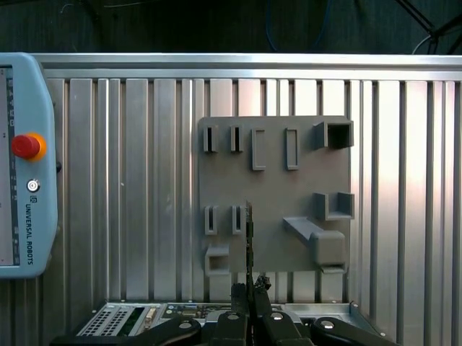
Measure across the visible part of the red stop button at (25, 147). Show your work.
True span ≈ 2.9 cm
Edge pixels: (25, 135), (25, 158)
Apparent span = 158 - 135 = 23 px
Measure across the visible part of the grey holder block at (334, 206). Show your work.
True span ≈ 5.1 cm
Edge pixels: (314, 206), (354, 206)
Apparent span = 354 - 314 = 40 px
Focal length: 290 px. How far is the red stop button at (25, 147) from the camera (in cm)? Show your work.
Distance = focal length · true span / apparent span = 290 · 2.9 / 23 = 36.6 cm
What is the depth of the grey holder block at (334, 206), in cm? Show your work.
Distance = focal length · true span / apparent span = 290 · 5.1 / 40 = 37.0 cm
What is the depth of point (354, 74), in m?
0.401
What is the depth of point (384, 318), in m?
0.403
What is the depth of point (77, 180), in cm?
40.0
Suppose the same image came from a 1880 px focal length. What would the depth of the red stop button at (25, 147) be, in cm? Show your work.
Distance = focal length · true span / apparent span = 1880 · 2.9 / 23 = 237.0 cm
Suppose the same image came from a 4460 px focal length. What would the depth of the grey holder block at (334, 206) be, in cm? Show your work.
Distance = focal length · true span / apparent span = 4460 · 5.1 / 40 = 568.6 cm
